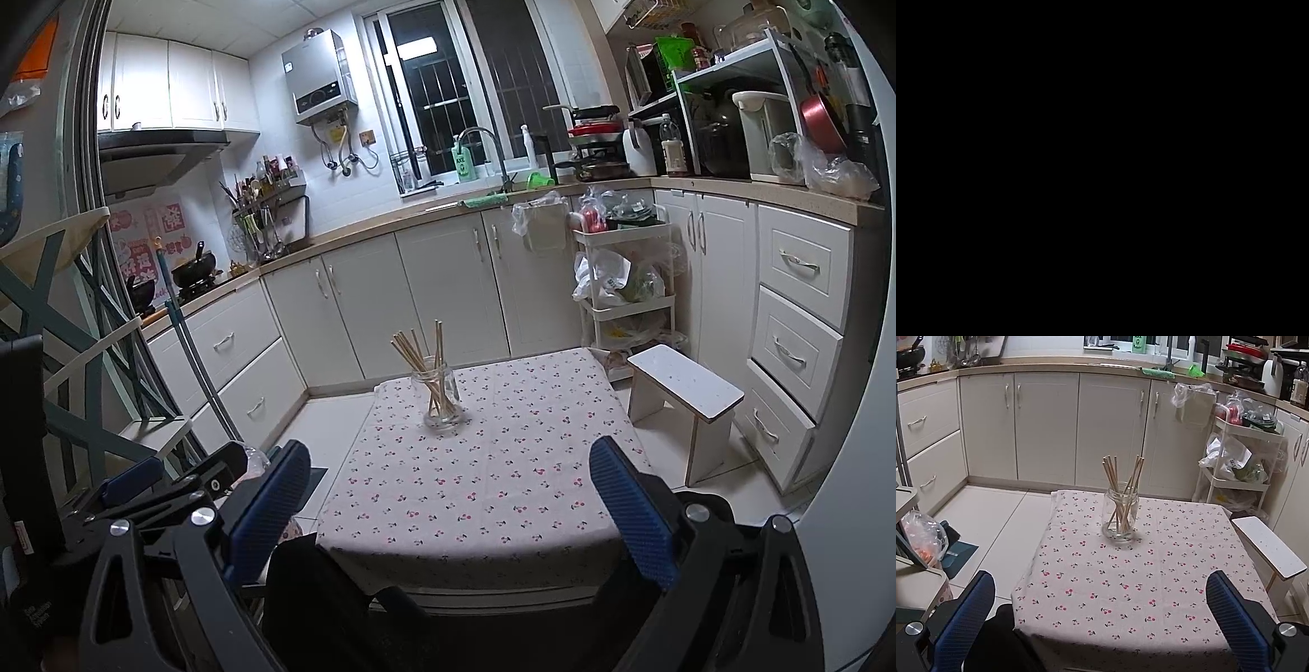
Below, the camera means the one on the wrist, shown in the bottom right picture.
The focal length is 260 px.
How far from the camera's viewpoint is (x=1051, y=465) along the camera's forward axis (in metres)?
1.57

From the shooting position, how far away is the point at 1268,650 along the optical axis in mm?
63

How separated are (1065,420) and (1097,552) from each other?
3.335 ft

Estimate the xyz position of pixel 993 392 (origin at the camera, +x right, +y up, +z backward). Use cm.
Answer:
(-63.6, 64.6, -134.1)

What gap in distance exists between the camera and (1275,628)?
7.0cm

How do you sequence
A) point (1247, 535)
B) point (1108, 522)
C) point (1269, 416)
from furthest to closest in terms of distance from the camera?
point (1269, 416) → point (1247, 535) → point (1108, 522)

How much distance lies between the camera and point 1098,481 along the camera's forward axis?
1.60 metres

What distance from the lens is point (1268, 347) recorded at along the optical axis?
4.647 feet

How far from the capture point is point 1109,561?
0.58 m

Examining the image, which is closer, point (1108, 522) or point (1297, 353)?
point (1108, 522)

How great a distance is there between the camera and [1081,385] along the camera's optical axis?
1.30m

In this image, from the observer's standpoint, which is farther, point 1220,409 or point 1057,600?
point 1220,409

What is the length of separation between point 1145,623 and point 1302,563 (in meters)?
0.83

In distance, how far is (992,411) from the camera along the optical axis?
1.40 meters

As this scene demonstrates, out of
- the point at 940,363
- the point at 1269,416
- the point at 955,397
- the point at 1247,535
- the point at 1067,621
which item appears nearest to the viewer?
the point at 1067,621

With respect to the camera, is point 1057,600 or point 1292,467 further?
point 1292,467

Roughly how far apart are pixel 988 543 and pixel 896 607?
1.02m

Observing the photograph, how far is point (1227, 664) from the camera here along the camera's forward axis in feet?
1.31

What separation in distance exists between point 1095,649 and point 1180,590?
22.0 cm

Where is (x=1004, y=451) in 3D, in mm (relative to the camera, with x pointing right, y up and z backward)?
(-609, 328, -1540)

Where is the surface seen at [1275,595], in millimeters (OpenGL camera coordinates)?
(704, -375, -856)

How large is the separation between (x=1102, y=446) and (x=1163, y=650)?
1236mm

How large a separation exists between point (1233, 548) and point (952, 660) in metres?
0.70
